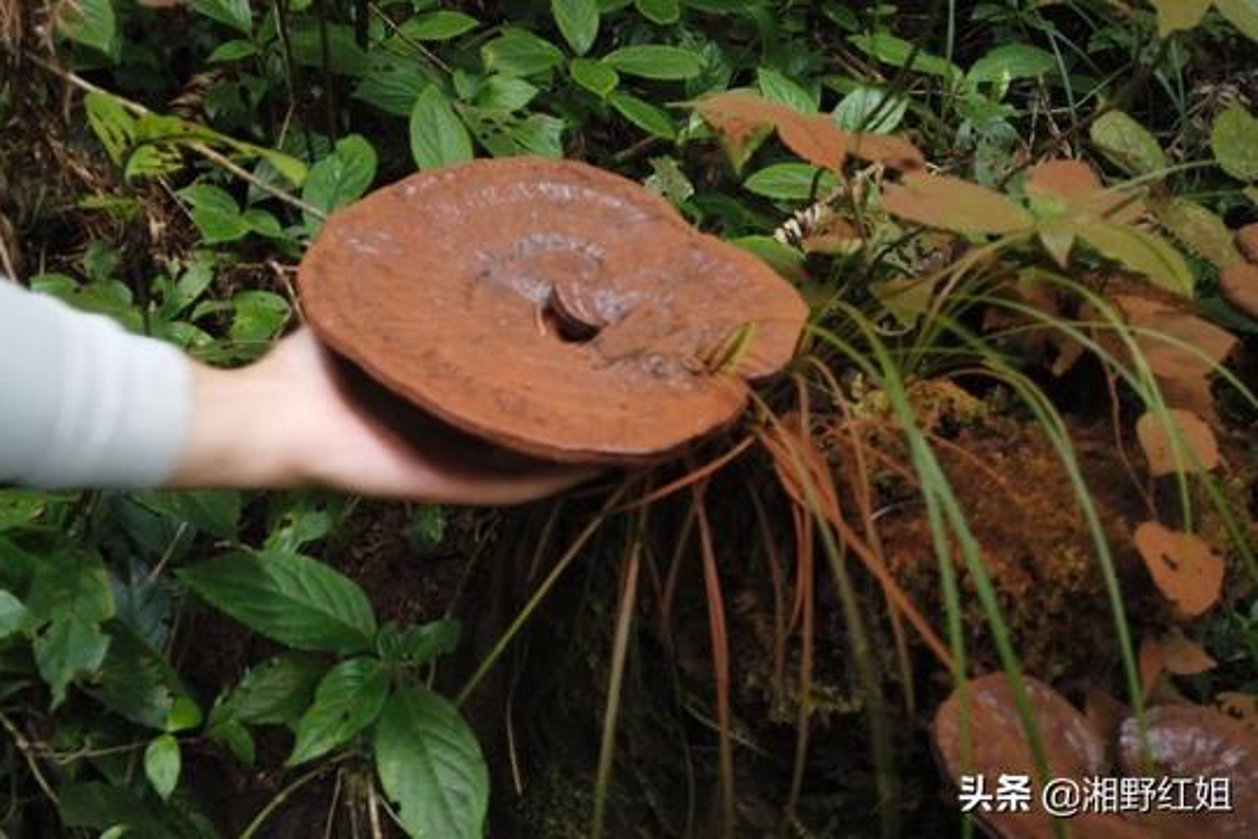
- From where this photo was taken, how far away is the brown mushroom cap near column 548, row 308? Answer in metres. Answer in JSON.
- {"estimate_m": 0.896}
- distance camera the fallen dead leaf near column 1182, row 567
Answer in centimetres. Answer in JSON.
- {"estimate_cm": 85.5}
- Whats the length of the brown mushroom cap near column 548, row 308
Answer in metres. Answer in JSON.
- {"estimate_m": 0.222}
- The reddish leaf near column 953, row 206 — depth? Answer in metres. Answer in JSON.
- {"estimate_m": 0.874}
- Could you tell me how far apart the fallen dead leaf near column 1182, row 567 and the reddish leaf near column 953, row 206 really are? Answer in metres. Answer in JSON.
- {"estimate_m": 0.187}
